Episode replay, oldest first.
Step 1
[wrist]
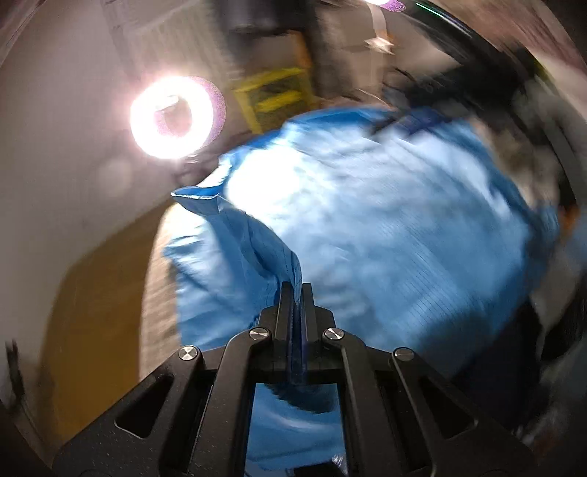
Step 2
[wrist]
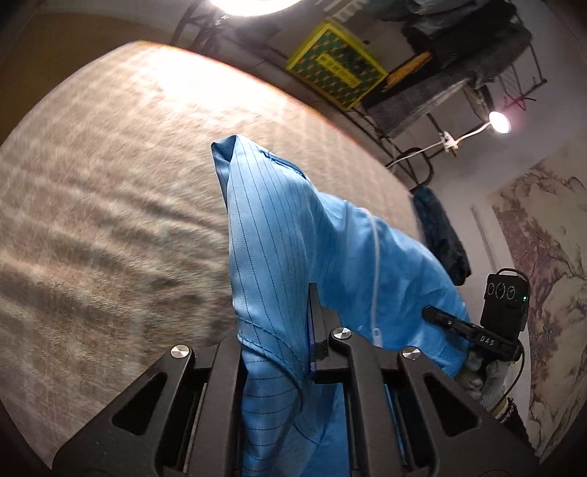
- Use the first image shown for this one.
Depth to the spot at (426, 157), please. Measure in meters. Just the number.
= 0.351
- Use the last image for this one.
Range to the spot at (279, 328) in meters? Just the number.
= 0.080
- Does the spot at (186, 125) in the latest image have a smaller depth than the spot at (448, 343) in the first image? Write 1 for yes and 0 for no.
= 0
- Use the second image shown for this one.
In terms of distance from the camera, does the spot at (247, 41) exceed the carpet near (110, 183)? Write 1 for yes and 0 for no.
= 1
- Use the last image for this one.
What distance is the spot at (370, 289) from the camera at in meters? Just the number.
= 0.170
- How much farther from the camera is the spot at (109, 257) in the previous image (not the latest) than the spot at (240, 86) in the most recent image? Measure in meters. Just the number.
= 0.949
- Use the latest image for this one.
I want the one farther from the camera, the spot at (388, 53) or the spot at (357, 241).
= spot at (388, 53)
